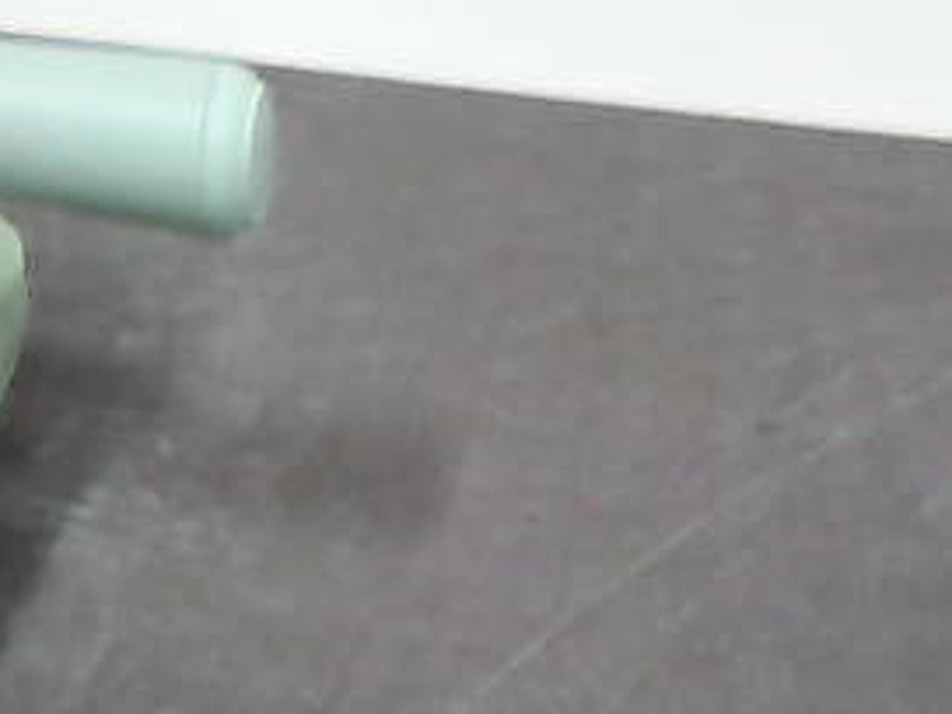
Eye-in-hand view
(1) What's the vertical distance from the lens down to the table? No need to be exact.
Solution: about 211 millimeters
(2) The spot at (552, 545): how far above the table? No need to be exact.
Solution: about 0 millimeters
